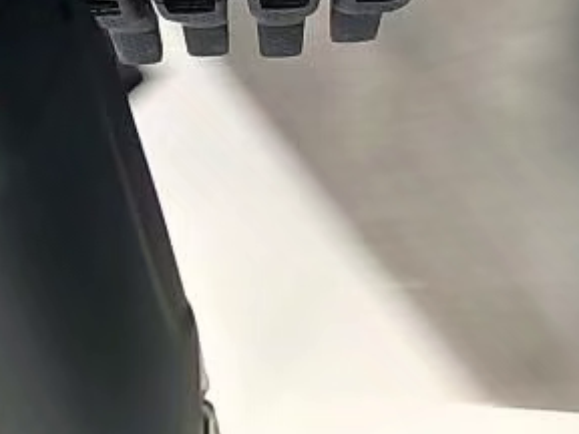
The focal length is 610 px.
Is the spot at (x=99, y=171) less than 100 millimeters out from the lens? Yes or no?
yes

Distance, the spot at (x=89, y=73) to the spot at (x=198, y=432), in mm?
about 52 millimeters

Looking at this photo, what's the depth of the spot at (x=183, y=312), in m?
about 0.085 meters

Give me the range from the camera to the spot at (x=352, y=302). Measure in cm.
about 86.6 centimeters

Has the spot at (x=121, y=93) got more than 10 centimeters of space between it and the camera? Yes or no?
no

